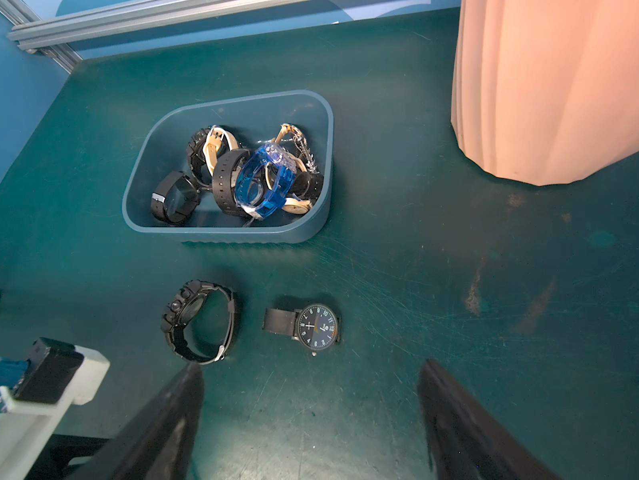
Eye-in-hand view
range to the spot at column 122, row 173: 0.412 m.
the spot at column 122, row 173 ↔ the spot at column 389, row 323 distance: 0.449 m.
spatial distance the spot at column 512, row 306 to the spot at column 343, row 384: 0.164 m.
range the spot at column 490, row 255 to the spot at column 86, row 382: 0.354 m.
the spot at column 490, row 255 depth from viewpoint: 0.269 m.
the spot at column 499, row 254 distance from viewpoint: 0.268 m.
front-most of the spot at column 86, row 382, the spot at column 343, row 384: The spot at column 86, row 382.
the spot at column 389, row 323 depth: 0.264 m.
